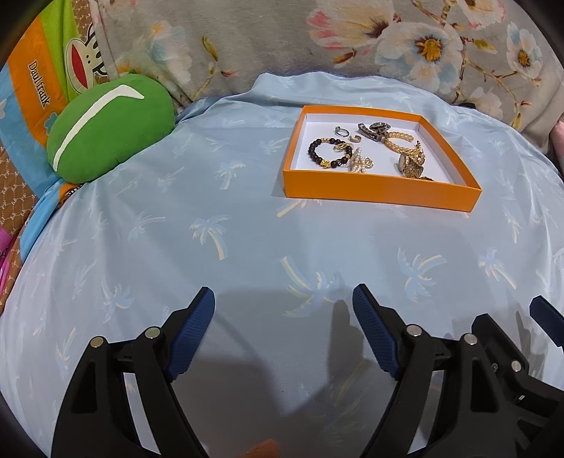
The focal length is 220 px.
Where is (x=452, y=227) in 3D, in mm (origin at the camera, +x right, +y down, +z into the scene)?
(160, -1, 157)

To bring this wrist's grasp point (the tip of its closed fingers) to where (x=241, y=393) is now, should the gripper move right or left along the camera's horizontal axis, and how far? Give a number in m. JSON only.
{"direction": "left", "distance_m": 0.023}

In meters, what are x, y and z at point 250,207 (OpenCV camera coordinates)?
(-0.030, -0.020, 0.202)

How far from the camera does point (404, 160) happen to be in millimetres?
210

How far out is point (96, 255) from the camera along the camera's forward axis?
0.176 meters

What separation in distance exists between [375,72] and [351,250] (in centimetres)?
43.3

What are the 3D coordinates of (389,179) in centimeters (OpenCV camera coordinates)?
(9.3, -4.3, 16.9)

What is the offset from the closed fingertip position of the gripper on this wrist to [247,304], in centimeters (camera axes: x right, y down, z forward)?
(-2.3, 1.5, 0.5)

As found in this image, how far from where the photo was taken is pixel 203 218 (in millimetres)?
198

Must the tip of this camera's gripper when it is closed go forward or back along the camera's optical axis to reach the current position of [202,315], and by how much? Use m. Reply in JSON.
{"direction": "back", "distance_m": 0.040}

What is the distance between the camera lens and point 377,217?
176 millimetres

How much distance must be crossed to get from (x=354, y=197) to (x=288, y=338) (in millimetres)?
134

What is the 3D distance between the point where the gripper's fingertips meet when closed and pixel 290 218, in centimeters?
7.1

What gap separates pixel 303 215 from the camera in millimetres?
188

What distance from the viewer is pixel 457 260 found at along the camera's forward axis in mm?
134

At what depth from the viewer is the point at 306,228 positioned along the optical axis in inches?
6.95

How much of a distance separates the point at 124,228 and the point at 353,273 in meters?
0.240

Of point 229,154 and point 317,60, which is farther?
point 317,60

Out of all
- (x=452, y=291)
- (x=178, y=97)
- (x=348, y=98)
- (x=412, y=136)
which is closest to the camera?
(x=452, y=291)

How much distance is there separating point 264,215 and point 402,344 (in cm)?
15.3

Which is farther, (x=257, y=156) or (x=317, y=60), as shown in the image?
(x=317, y=60)

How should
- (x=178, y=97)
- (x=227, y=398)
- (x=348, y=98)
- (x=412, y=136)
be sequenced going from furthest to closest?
(x=178, y=97) → (x=348, y=98) → (x=412, y=136) → (x=227, y=398)

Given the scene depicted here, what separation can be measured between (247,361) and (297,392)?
34mm

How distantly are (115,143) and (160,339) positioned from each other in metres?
0.461

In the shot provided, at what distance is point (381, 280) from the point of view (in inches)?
5.36

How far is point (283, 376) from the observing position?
101 mm

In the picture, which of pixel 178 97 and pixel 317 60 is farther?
pixel 178 97
